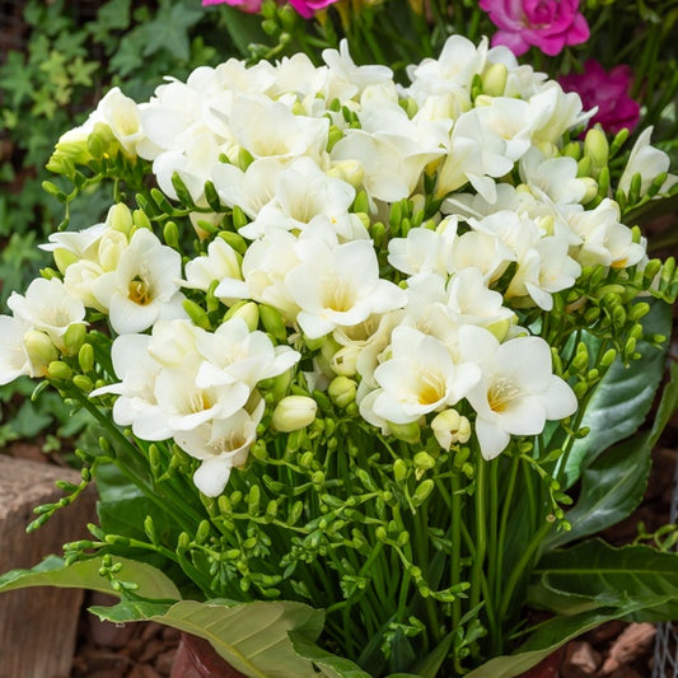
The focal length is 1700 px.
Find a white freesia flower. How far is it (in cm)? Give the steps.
Position in the image: (513, 388)
Opposite edges: (485, 330), (531, 434)
Size in the image = sqrt((531 - 485)^2 + (434 - 330)^2) = 114 px
Actual size ≈ 5.5 cm
Depth = focal length * actual size / size in the image = 1700 * 5.5 / 114 = 82.0 cm
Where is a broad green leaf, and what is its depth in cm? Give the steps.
Position in the image: (621, 398)
Opposite edges: (569, 486), (669, 307)
Size in the image = sqrt((669 - 569)^2 + (486 - 307)^2) = 205 px
Actual size ≈ 13.2 cm
Depth = focal length * actual size / size in the image = 1700 * 13.2 / 205 = 109.5 cm
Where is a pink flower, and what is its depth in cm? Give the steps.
Position in the image: (606, 94)
Opposite edges: (573, 73), (636, 124)
Size in the image = sqrt((636 - 573)^2 + (124 - 73)^2) = 81 px
Actual size ≈ 5.9 cm
Depth = focal length * actual size / size in the image = 1700 * 5.9 / 81 = 123.8 cm
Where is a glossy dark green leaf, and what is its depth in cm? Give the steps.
Position in the image: (617, 478)
Opposite edges: (555, 547), (677, 365)
Size in the image = sqrt((677 - 555)^2 + (547 - 365)^2) = 219 px
Actual size ≈ 13.7 cm
Depth = focal length * actual size / size in the image = 1700 * 13.7 / 219 = 106.3 cm
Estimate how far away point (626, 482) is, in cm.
106.0
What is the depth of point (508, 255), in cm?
84.9
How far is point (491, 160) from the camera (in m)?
0.900
